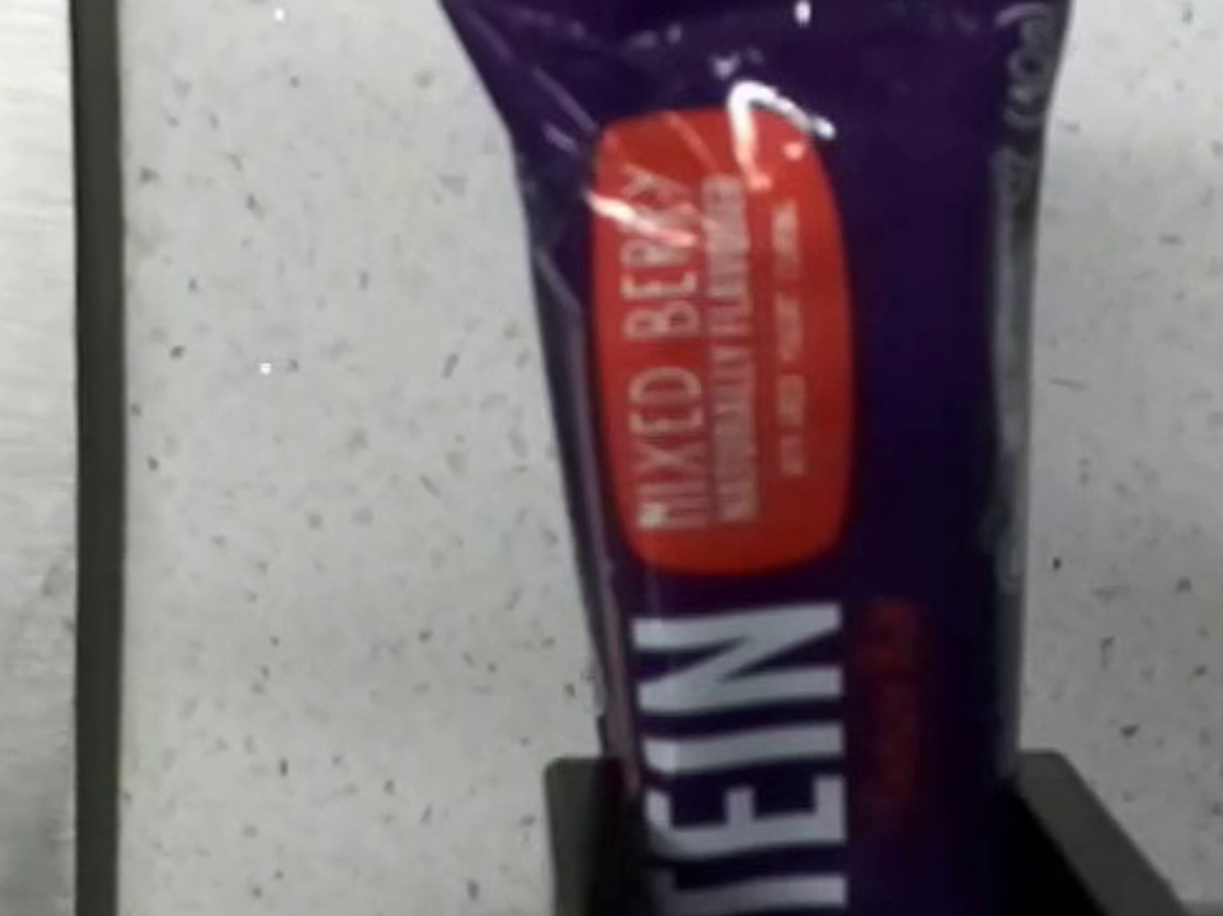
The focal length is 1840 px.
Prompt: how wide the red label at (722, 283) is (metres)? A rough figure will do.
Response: Something like 0.02 m.

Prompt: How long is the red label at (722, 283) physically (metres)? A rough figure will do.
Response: It comes to about 0.03 m.

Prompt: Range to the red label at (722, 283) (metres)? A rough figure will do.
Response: 0.13 m, roughly.

